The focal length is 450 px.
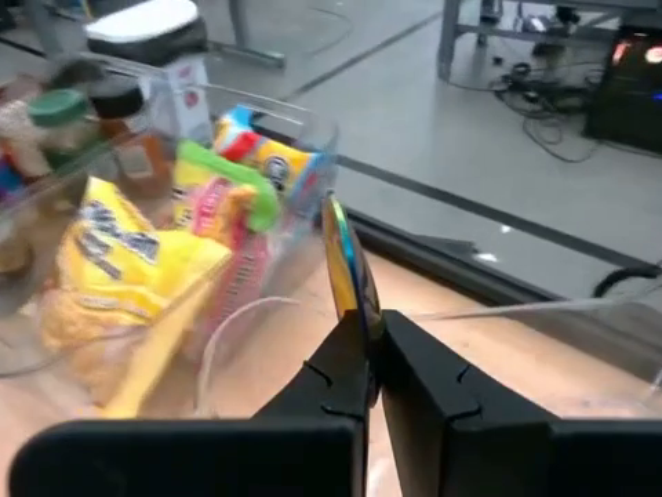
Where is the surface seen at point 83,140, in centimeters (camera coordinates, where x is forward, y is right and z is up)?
(37.0, -20.8, 9.1)

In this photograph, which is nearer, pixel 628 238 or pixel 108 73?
pixel 108 73

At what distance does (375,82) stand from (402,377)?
270.4 centimetres

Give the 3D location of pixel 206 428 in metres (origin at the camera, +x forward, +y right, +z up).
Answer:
(0.034, -0.010, -0.014)

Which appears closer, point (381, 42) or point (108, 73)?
point (108, 73)

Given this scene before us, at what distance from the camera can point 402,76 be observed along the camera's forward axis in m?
2.624

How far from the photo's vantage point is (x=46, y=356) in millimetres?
312

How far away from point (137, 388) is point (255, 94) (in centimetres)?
251.8

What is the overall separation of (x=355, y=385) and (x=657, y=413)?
10.87 inches

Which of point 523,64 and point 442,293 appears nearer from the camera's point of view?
point 442,293

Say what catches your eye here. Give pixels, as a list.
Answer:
- thin utensil [342,249]

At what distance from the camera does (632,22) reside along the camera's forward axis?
175.9cm

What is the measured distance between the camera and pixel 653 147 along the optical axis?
1.918m

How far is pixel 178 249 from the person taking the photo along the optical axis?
0.844 ft

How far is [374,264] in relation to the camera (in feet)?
1.171

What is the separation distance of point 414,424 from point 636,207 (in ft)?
6.454

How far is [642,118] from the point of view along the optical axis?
189.2cm

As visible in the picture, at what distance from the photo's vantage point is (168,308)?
256 mm
